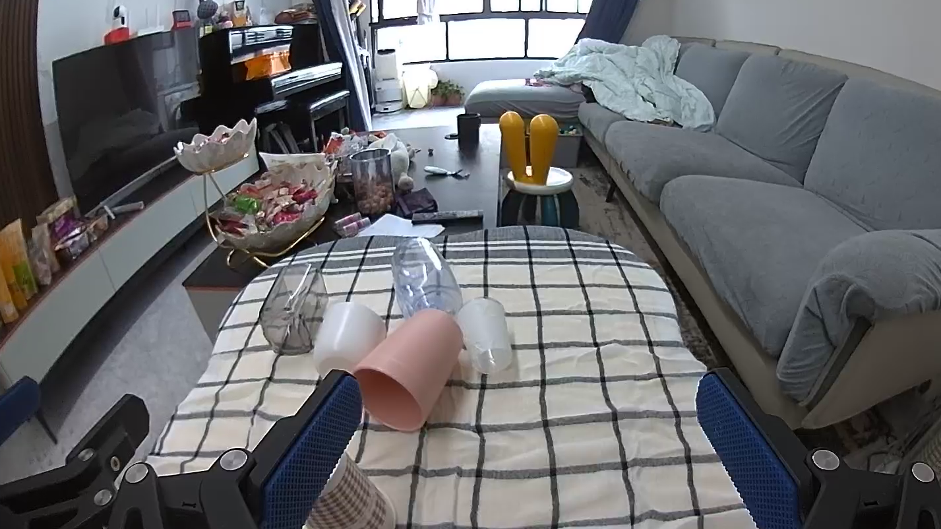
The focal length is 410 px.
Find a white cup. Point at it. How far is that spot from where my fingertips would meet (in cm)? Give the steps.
Where the fingertips would meet: at (532, 369), depth ~ 12.9 cm
White cup: at (484, 326), depth ~ 38.3 cm
Ahead = object depth - fingertip depth = 38.3 - 12.9 = 25.4 cm
Right of the fingertips ~ -4.4 cm
Down from the fingertips ~ 2.9 cm
Distance = sqrt(ahead**2 + right**2 + down**2) = sqrt(25.4**2 + (-4.4)**2 + 2.9**2) = 25.9 cm
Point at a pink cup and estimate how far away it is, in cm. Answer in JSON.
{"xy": [403, 373], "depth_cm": 29.7}
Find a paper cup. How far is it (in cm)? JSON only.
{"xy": [352, 516], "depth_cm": 20.2}
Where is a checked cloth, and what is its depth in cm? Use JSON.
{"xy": [572, 516], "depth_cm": 25.6}
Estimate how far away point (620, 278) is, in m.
0.53
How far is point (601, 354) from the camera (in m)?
0.41
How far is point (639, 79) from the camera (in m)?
2.20
